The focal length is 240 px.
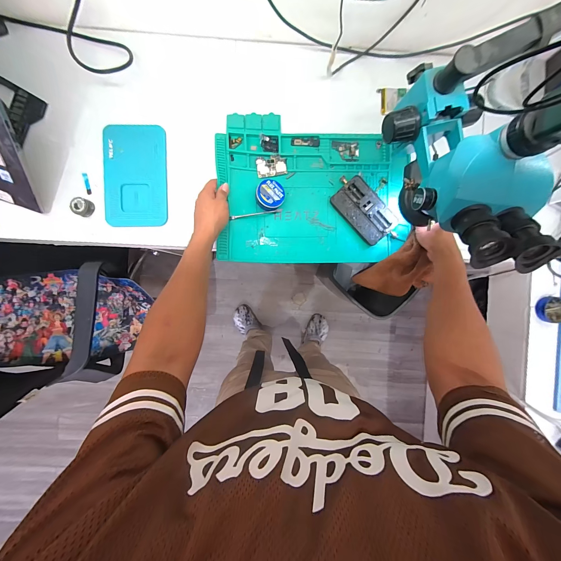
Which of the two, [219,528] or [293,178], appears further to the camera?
[293,178]

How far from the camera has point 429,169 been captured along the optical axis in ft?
1.265

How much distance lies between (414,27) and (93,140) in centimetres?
74.6

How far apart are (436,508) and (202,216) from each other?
1.583 feet

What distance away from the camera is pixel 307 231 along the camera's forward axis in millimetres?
573

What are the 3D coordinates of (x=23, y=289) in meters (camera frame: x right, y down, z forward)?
(-0.833, 0.030, 0.787)

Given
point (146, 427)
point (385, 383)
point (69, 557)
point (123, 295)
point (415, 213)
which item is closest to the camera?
point (69, 557)

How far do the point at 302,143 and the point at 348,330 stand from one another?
1066 mm

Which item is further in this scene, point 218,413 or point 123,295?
point 123,295

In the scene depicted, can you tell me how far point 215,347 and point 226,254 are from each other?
3.138ft

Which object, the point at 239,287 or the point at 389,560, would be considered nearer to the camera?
the point at 389,560

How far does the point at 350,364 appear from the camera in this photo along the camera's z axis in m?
1.368

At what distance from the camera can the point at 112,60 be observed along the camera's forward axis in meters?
0.505

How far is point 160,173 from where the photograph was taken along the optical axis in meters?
0.554

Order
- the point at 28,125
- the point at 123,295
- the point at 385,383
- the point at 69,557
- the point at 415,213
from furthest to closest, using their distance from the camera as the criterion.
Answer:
1. the point at 385,383
2. the point at 123,295
3. the point at 28,125
4. the point at 415,213
5. the point at 69,557

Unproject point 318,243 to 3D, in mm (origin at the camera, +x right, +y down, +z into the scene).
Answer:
(89, -87, 574)

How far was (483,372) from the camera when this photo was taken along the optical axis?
34.1 cm

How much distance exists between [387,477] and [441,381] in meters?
0.217

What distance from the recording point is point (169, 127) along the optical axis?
0.660 meters

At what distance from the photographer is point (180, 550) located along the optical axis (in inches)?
6.17

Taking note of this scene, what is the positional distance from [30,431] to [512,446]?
6.920ft

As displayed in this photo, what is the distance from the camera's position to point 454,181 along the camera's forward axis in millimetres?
309

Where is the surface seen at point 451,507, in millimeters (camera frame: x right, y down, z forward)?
(125, 166, 178)
